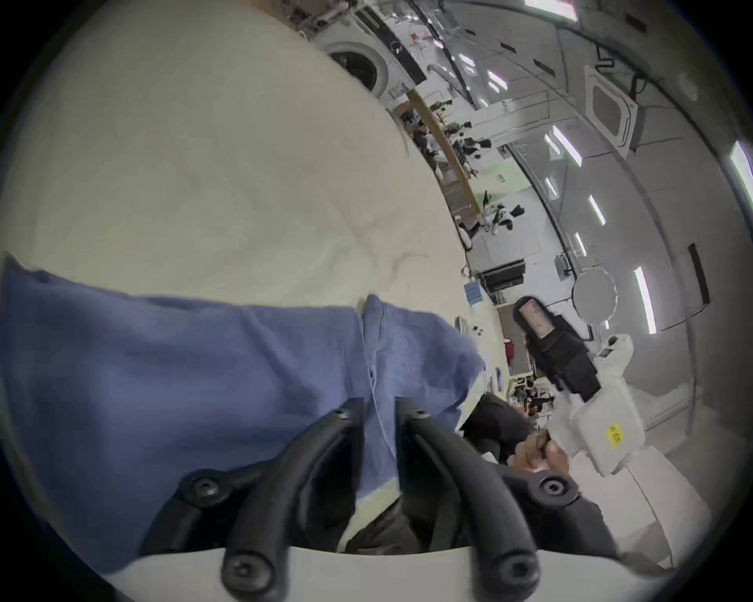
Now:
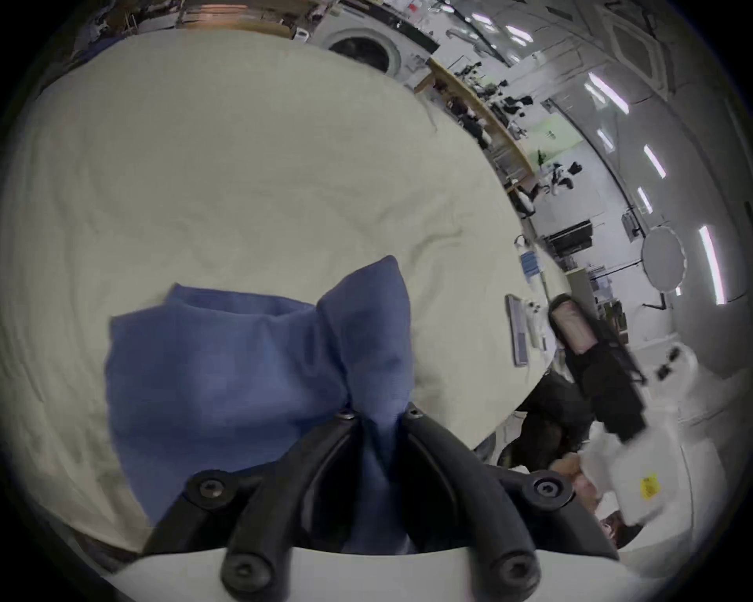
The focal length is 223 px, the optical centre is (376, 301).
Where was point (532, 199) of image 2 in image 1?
[471, 236]
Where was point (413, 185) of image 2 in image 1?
[391, 203]
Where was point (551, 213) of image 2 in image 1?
[486, 251]
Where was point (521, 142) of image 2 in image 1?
[471, 181]
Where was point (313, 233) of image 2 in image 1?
[314, 225]
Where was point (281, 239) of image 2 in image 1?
[285, 222]
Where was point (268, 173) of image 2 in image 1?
[277, 153]
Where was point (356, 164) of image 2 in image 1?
[350, 171]
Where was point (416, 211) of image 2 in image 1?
[393, 227]
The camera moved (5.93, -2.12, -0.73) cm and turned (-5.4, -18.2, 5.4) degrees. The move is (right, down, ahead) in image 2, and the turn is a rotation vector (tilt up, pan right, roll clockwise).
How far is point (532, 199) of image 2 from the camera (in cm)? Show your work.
Match in image 1: (471, 236)
Lens distortion: too large to triangulate
Estimated depth ≈ 301.4 cm
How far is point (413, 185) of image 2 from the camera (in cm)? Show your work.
Match in image 1: (391, 203)
Lens distortion: too large to triangulate
Estimated depth ≈ 33.9 cm
